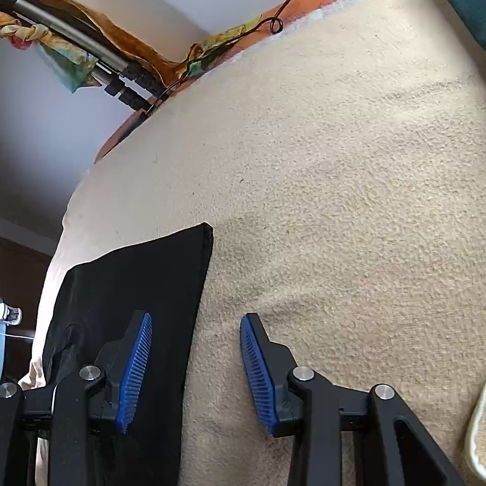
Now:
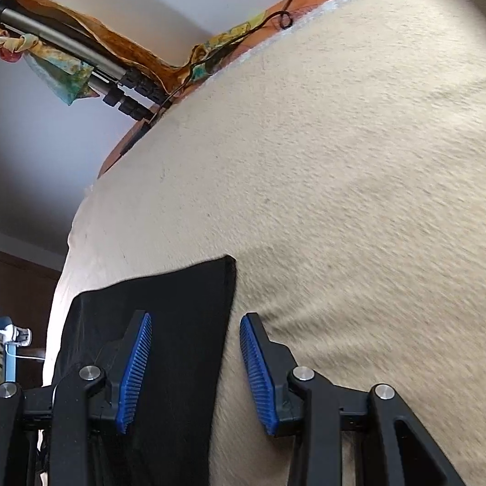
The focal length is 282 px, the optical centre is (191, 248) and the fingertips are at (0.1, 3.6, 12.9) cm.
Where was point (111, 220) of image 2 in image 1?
[105, 201]
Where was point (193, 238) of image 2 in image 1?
[178, 213]
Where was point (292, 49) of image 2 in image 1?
[277, 53]
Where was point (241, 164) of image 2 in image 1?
[223, 150]
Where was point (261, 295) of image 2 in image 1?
[231, 256]
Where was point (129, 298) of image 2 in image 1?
[119, 270]
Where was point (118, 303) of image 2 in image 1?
[109, 275]
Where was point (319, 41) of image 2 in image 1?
[301, 47]
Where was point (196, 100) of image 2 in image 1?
[190, 94]
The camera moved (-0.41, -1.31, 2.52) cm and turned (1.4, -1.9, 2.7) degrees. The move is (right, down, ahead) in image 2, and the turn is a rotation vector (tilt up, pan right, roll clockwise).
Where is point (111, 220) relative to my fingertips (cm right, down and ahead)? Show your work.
In image 1: (105, 201)
Lens distortion: small
Corrected for the turn = (105, 201) rotated by (-1.4, 1.9, -2.7) degrees = (113, 212)
Parallax in y = 212 - 220 = -8 px, too small to triangulate
Estimated depth ≈ 32.8 cm
Right of the camera ≈ -9.6 cm
Down from the camera ≈ -3.4 cm
Offset = (right, down, depth) - fingertips = (-9.6, -3.4, 32.8) - (0.1, 3.6, 12.9) = (-9.7, -7.0, 19.9) cm
Between the fingers? no
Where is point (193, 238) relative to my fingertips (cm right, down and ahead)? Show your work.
In image 1: (178, 213)
Lens distortion: small
Corrected for the turn = (178, 213) rotated by (-1.4, 1.9, -2.7) degrees = (186, 220)
Parallax in y = 220 - 238 = -18 px
Pixels from centre = 220 - 248 = -28 px
Depth = (focal length * move down - pixels from centre * move ahead) / parallax = (282 * (-1.31) - (-28) * 2.52) / (-18) = (-369.42 - (-70.56)) / (-18) = -298.86 / (-18) = 16.6 cm
Right of the camera = (x - centre x) * depth / focal length = (193 - 191) * 16.6 / 282 = 0.1 cm
Down from the camera = (y - centre y) * depth / focal length = (238 - 248) * 16.6 / 282 = -0.6 cm
Offset = (right, down, depth) - fingertips = (0.1, -0.6, 16.6) - (0.1, 3.6, 12.9) = (0.0, -4.2, 3.7) cm
Between the fingers? no
